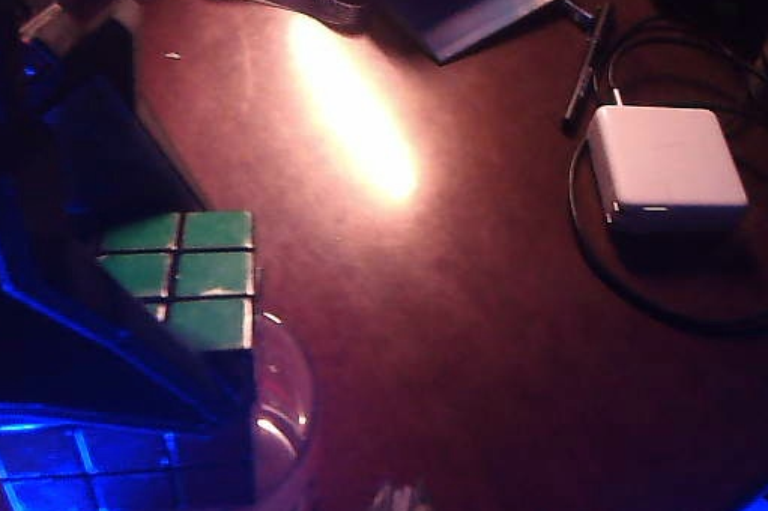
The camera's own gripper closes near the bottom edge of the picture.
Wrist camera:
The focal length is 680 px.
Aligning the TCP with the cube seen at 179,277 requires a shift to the left.
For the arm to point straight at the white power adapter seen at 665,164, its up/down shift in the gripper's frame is 96 millimetres down.
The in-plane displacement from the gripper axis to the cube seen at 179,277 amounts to 68 millimetres left and 24 millimetres down.
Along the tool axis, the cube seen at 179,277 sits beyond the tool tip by 84 millimetres.
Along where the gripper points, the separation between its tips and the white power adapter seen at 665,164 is 303 millimetres.
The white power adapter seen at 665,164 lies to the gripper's right.
